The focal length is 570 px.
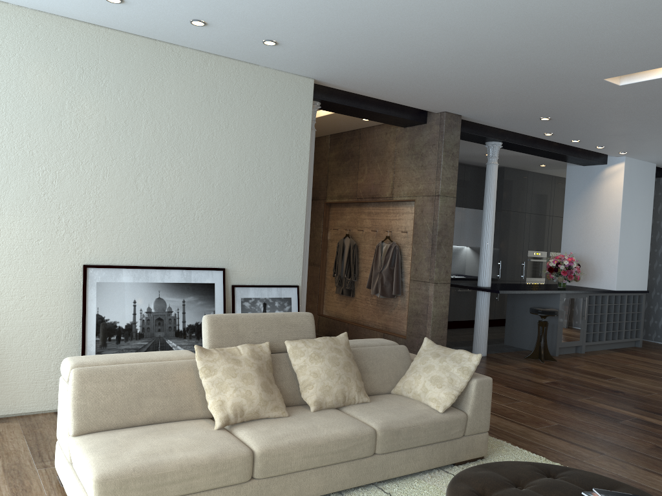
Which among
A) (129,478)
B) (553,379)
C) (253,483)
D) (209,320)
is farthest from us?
(553,379)

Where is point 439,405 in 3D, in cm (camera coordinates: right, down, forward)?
(71, 103, 372)

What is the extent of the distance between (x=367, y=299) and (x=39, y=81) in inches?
190

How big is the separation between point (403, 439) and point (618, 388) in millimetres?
4026

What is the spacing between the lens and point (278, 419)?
3330 mm

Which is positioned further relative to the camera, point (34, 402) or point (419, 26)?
point (34, 402)

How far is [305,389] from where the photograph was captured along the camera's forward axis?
3.57 m

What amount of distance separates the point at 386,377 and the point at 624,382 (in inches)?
159

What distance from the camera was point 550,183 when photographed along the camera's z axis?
11.4m

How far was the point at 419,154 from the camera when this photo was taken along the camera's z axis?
689cm

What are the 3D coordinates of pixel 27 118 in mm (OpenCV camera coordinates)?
(-2223, -949, 4198)

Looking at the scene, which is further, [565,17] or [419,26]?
[419,26]

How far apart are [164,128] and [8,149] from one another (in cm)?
117

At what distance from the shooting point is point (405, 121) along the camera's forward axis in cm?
673

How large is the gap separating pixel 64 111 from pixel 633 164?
26.6 ft

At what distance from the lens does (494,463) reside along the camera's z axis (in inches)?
117

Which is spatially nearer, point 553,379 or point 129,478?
point 129,478

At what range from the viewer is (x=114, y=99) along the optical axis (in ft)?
14.9

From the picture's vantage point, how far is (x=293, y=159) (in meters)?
5.47

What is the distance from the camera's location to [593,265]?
9.11 m

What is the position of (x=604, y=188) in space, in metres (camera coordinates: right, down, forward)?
(4.30, -0.93, 9.00)

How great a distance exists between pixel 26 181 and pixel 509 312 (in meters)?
6.89

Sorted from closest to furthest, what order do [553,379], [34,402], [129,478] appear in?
[129,478]
[34,402]
[553,379]
